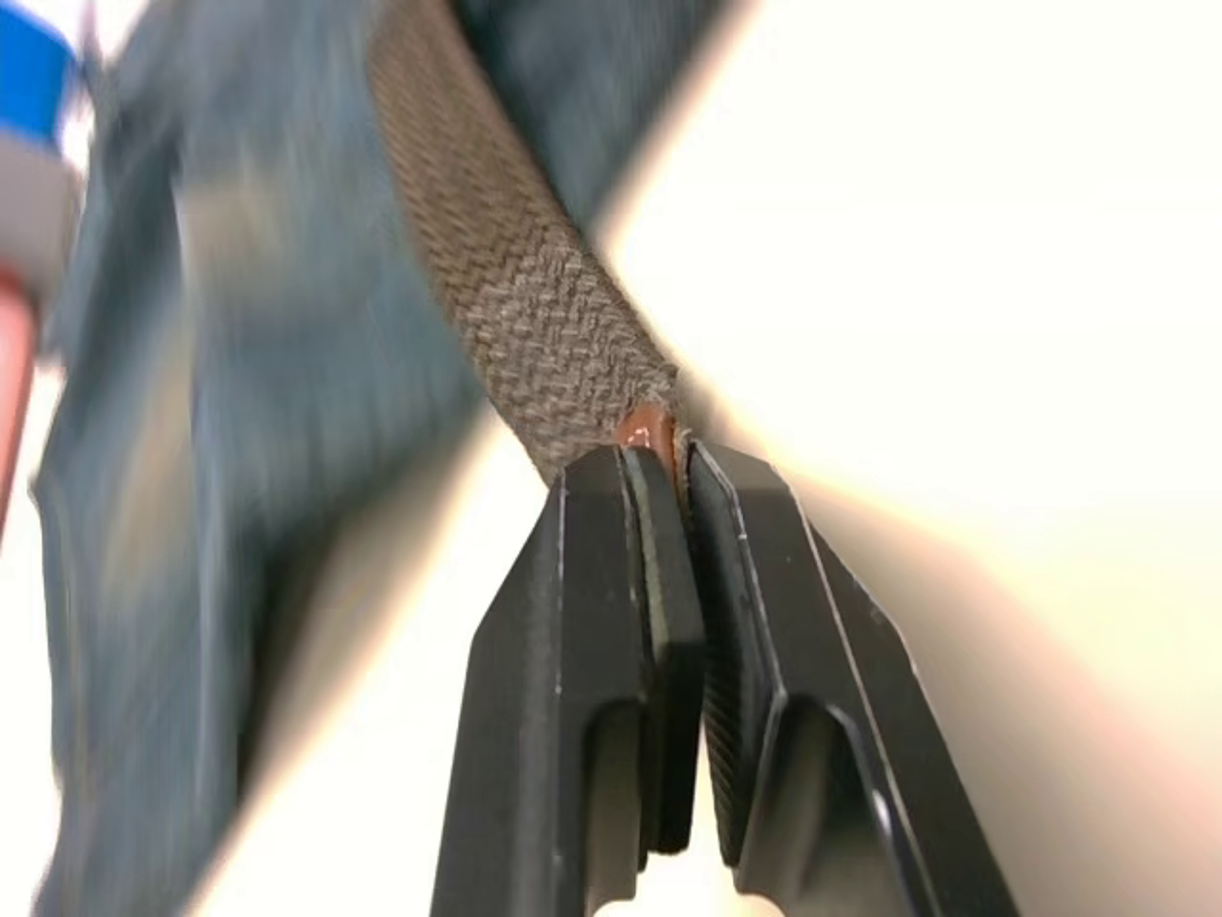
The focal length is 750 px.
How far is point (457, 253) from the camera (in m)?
0.143
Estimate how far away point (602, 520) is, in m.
0.069
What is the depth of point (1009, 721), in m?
0.081
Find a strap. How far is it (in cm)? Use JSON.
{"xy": [569, 367], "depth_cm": 12.5}
